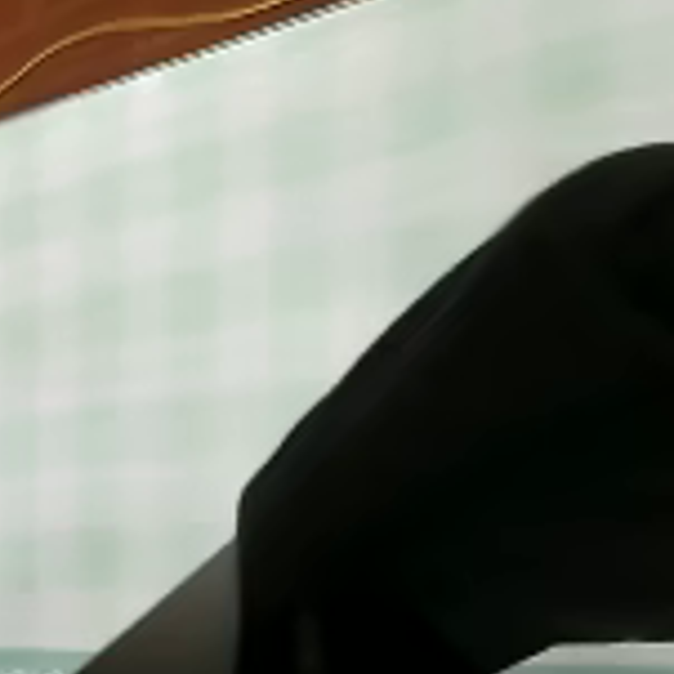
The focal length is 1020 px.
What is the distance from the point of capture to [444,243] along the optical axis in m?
0.55

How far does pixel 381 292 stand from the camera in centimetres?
56.9

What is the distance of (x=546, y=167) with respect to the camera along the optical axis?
0.53 meters

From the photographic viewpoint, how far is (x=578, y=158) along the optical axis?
520 mm

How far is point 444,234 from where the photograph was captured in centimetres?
55.3

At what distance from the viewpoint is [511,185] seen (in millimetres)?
537

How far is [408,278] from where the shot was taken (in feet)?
1.84

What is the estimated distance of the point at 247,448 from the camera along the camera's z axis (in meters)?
0.60

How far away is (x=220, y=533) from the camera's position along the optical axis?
2.003 ft
